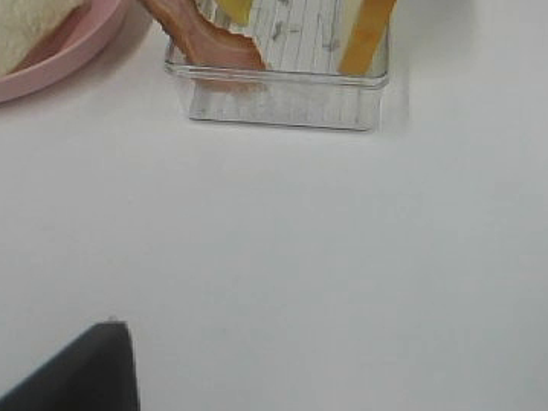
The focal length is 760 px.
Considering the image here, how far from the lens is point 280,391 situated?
0.370 m

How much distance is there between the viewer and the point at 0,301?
41.1cm

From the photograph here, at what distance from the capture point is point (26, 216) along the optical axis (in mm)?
444

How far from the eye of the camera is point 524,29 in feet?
1.705

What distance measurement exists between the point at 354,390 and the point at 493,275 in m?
0.099

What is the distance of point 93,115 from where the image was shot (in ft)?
1.608

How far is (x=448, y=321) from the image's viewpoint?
0.386 metres

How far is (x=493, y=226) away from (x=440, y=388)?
4.06 inches

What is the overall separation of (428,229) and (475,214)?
1.18 inches

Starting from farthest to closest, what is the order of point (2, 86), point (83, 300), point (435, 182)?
point (2, 86) > point (435, 182) > point (83, 300)

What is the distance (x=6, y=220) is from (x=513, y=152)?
0.295 meters

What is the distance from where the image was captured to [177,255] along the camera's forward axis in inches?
16.59

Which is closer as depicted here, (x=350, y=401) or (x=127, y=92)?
(x=350, y=401)

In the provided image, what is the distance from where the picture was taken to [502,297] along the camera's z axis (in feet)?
1.289

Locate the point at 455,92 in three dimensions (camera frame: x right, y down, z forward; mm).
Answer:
(118, -74, 486)

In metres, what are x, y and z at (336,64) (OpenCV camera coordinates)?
(0.042, -0.094, 0.507)

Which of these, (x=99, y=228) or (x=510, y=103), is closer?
(x=99, y=228)

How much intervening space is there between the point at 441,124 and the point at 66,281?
23.7 centimetres

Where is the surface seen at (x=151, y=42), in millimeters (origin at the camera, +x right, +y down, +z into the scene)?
(-83, -112, 530)

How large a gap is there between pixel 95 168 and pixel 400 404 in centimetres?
22.5

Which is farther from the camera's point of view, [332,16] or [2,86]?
[332,16]

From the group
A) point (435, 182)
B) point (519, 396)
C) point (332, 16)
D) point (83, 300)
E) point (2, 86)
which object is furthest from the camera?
point (332, 16)

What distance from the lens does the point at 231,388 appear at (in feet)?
1.225
